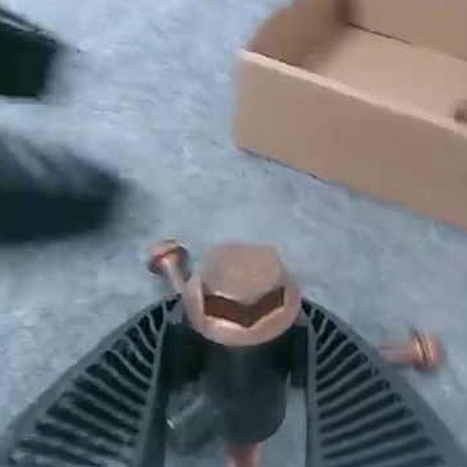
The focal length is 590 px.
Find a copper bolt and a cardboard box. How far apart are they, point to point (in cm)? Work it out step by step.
Copper bolt: pixel (168, 258), depth ≈ 29.3 cm
Cardboard box: pixel (427, 86), depth ≈ 43.3 cm
Difference across the image ≈ 19.8 cm
Depth difference = 43.3 - 29.3 = 14.0 cm
Straight-line distance = √(difference across the image² + depth difference²) = √(19.8² + 14.0²) = 24.2 cm
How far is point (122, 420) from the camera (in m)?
0.088
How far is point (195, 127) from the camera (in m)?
0.378
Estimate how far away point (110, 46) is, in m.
0.426
